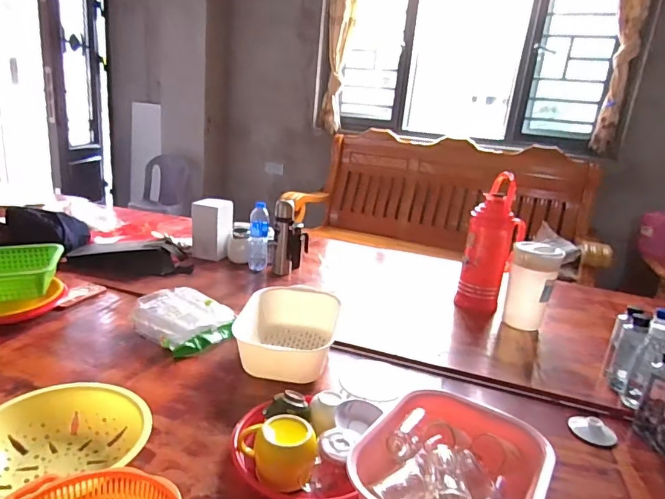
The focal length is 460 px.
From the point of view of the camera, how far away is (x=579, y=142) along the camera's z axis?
258.2 cm

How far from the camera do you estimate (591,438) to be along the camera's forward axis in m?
0.891

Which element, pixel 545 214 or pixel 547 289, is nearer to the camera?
pixel 547 289

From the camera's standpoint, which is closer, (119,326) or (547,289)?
(119,326)

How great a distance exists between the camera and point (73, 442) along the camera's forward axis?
2.416ft

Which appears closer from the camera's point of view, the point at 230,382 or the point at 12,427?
the point at 12,427

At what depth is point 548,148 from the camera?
2.607 m

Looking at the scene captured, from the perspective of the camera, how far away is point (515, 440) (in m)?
0.719

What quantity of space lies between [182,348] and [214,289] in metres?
0.492

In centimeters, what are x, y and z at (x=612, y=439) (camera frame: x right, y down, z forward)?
(52.6, 35.7, 87.9)

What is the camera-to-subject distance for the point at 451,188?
2884mm

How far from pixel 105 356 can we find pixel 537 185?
246.1 centimetres

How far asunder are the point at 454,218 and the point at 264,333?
1.973 m

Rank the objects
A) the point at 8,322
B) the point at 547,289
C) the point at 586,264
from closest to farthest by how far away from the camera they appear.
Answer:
the point at 8,322 < the point at 547,289 < the point at 586,264

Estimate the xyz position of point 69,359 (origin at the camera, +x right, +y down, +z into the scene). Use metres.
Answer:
(-0.568, 0.237, 0.964)

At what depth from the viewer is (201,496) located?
26.00 inches

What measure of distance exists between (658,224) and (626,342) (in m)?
1.621

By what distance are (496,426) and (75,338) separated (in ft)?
3.023

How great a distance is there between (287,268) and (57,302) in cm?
68.4

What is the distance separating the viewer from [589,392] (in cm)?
104.2

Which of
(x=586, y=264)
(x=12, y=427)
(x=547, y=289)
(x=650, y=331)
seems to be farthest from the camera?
(x=586, y=264)

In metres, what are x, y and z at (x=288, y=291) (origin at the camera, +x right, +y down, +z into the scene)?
(-0.113, 0.106, 1.152)

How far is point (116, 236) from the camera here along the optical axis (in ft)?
5.616
